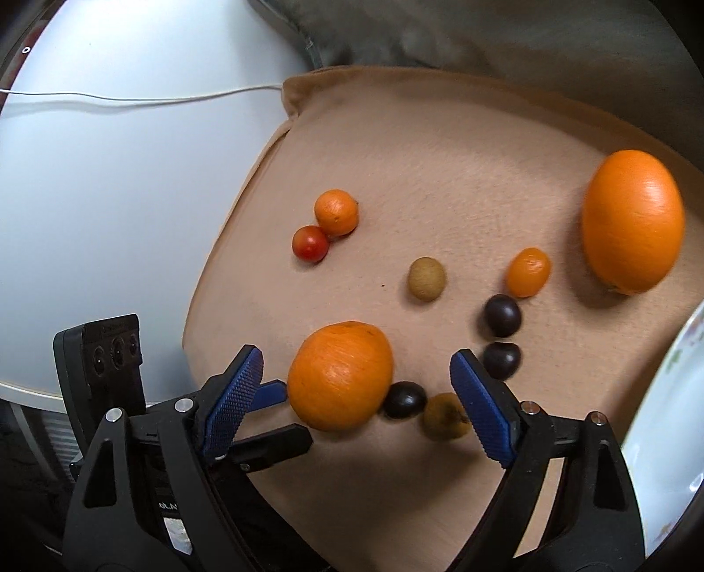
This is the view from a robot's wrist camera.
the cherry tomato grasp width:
3 centimeters
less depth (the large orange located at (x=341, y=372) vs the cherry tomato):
the large orange
